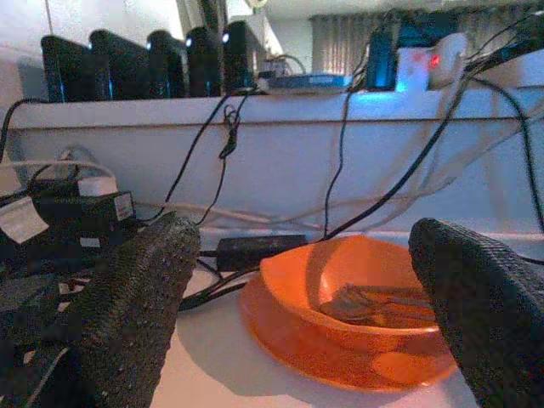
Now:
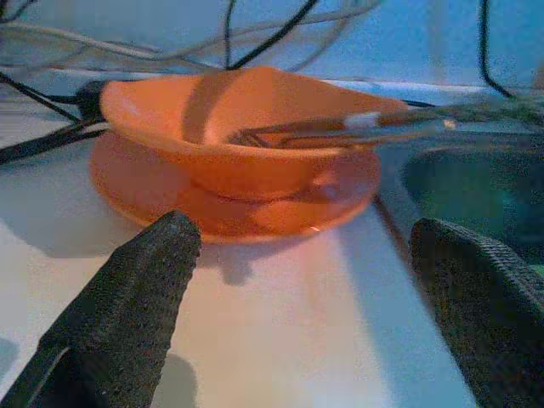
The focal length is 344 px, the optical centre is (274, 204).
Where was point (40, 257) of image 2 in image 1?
[228, 396]
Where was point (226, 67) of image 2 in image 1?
[325, 229]
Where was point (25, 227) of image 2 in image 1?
[209, 369]
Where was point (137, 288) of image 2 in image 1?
on the gripper
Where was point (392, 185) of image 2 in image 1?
hidden
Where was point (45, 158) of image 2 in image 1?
[203, 308]
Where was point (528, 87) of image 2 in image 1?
out of view
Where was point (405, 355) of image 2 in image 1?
out of view
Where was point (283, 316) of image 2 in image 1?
out of view
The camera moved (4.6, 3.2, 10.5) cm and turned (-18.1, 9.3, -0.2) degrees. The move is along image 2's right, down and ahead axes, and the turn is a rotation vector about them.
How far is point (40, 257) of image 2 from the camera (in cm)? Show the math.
Same point in image 1: (228, 396)
Lens distortion: small
Corrected for the turn = (228, 396) rotated by (18.1, -9.3, 0.2) degrees = (177, 275)
Shift in x = 177 - 40 = 137 px
Pixels from centre = 177 - 274 = -97 px
Depth = (focal length × move right - pixels from centre × move ahead) / shift = (344 × 4.6 - (-97) × 10.5) / 137 = (1582.4 - (-1018.5)) / 137 = 2600.9 / 137 = 19.0 cm
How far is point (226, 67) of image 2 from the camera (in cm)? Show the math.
Same point in image 1: (325, 229)
Lens distortion: small
Corrected for the turn = (325, 229) rotated by (18.1, -9.3, 0.2) degrees = (269, 119)
Shift in y = 119 - 67 = 52 px
Pixels from centre = 119 - 204 = -85 px
Depth = (focal length × move down - pixels from centre × move ahead) / shift = (344 × 3.2 - (-85) × 10.5) / 52 = (1100.8 - (-892.5)) / 52 = 1993.3 / 52 = 38.3 cm
